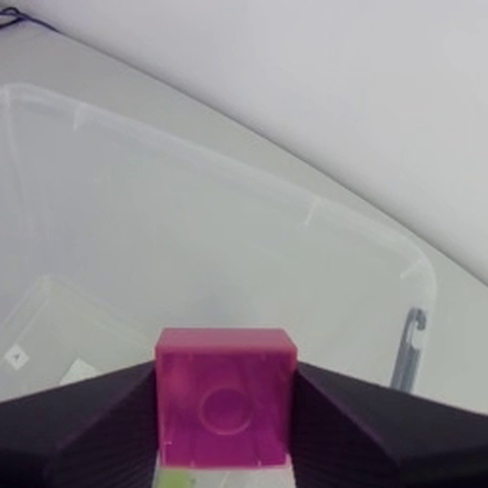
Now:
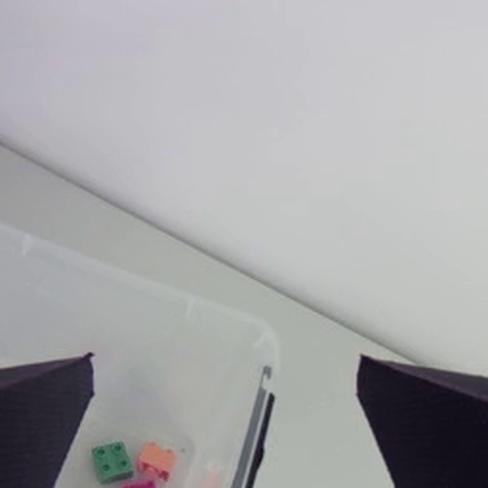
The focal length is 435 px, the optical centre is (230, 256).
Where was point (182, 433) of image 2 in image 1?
hidden
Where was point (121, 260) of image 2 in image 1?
[203, 160]
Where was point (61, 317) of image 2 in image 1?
[123, 217]
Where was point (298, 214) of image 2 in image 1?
[424, 122]
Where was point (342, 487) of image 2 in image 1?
hidden
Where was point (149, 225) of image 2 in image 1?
[239, 124]
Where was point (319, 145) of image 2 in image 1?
[458, 40]
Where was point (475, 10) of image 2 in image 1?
out of view
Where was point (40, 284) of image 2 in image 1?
[97, 171]
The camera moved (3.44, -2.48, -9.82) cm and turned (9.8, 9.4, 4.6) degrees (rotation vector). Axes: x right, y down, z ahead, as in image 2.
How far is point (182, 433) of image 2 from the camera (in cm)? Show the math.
In image 1: hidden, so can't triangulate
Estimated depth ≈ 40.1 cm
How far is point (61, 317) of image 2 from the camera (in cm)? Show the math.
In image 1: (123, 217)
Lens distortion: too large to triangulate
Estimated depth ≈ 35.0 cm
